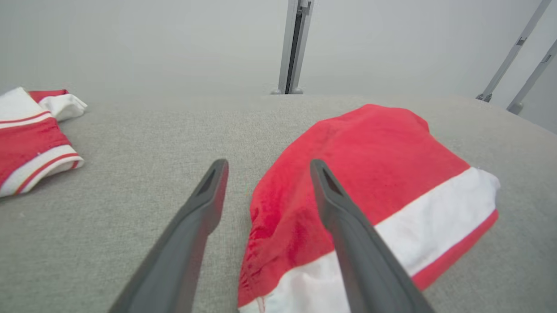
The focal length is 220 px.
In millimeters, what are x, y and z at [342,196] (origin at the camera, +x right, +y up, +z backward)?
(24, -15, -82)

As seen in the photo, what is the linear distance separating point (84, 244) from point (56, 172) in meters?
0.093

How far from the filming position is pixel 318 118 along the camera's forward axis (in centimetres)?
33.3

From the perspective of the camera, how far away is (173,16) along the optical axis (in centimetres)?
53.6

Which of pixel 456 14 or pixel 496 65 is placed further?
pixel 496 65

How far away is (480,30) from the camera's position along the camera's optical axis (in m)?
0.821

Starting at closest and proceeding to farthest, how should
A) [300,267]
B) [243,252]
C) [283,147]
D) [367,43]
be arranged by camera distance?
[300,267], [243,252], [283,147], [367,43]

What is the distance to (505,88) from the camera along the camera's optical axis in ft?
3.474

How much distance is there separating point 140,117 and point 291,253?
28.8cm

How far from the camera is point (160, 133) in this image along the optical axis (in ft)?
0.883

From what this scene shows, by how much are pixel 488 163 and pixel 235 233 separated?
0.345 meters

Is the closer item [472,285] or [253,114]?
[472,285]

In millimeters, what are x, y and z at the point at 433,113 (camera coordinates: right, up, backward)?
(295, 83, -412)

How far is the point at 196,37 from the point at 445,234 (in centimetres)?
66.8

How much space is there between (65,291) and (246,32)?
652 millimetres

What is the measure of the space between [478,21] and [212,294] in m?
1.212

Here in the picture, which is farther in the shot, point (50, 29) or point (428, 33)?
point (428, 33)

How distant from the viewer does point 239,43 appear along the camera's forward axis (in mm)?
622

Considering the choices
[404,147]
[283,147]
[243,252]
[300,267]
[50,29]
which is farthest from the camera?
[50,29]

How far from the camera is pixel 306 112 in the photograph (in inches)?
13.90

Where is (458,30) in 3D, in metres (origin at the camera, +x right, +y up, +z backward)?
(0.688, 0.484, -0.797)

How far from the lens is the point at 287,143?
27.4cm

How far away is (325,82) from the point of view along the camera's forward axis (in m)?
0.798
